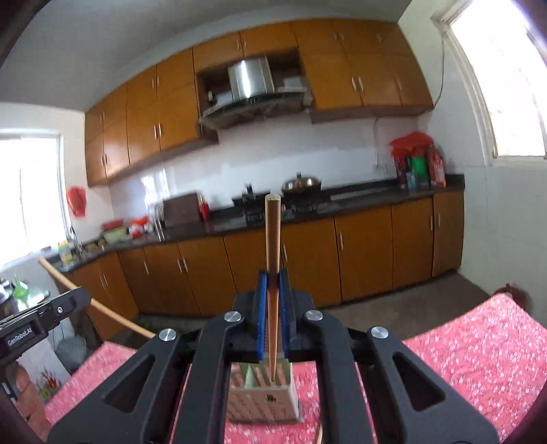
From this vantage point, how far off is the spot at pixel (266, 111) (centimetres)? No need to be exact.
158 centimetres
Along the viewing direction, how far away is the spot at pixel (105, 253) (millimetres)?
1461 millimetres
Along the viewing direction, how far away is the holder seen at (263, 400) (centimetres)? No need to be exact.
21 centimetres
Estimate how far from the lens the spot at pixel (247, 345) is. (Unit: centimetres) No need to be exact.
7 centimetres
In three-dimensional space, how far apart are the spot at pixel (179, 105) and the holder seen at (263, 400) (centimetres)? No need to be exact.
195 centimetres
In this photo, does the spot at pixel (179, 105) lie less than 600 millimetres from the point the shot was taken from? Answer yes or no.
No
